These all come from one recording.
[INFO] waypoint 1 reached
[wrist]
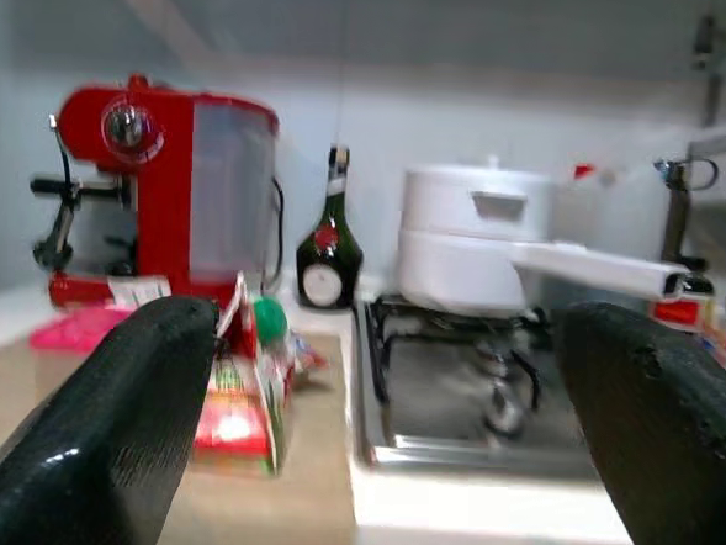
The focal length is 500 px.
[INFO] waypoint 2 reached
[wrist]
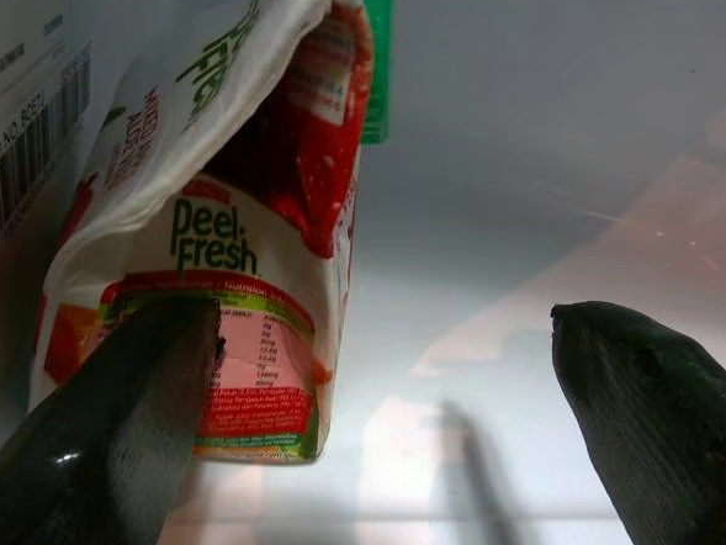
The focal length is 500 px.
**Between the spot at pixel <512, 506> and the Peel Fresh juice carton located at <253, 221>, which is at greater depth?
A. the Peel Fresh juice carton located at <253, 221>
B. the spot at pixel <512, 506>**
B

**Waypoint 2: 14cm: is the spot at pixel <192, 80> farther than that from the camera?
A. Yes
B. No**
B

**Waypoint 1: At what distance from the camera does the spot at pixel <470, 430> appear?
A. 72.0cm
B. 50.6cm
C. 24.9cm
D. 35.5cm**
D

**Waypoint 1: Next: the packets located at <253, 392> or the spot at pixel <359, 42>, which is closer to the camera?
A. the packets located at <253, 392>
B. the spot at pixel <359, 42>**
A

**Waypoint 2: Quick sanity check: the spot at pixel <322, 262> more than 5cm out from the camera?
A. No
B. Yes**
B

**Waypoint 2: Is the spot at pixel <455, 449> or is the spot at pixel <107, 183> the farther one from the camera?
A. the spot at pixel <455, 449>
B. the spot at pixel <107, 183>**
A

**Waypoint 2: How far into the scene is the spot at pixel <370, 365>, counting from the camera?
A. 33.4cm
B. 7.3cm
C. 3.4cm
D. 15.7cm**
D

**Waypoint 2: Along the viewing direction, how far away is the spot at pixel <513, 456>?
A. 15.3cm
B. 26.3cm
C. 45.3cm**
A

